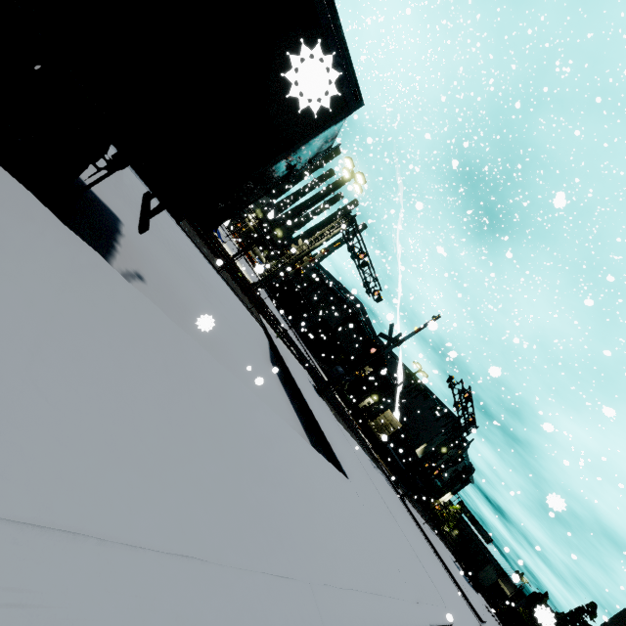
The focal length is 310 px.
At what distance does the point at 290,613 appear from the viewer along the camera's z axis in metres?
2.11

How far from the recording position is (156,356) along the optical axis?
2.73 meters

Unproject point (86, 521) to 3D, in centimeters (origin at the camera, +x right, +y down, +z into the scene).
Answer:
(-93, 86, 129)

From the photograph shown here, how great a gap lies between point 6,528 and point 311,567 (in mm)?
2639

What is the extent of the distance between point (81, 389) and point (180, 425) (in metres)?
0.85

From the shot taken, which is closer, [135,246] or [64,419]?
[64,419]

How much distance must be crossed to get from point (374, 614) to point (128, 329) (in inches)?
156

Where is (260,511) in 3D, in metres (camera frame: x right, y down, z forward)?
(-0.45, 1.70, 2.69)

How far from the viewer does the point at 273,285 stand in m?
48.3

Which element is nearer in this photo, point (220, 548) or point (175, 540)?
point (175, 540)

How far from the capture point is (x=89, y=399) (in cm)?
172

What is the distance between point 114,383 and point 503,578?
105868mm

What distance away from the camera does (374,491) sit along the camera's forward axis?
1084 centimetres

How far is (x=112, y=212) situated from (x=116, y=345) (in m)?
4.74

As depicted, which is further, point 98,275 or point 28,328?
point 98,275

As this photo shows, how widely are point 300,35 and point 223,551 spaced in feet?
15.8

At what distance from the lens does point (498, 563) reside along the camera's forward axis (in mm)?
75875

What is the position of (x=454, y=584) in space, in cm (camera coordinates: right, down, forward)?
(921, 1768, 2039)

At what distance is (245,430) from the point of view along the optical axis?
3.53 meters

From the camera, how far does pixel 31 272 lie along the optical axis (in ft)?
6.41

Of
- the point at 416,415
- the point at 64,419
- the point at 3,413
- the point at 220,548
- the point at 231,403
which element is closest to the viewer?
the point at 3,413

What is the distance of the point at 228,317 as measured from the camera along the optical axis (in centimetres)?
920

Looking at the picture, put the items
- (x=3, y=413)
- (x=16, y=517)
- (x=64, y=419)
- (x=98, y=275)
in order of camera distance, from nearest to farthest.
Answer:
(x=16, y=517) < (x=3, y=413) < (x=64, y=419) < (x=98, y=275)
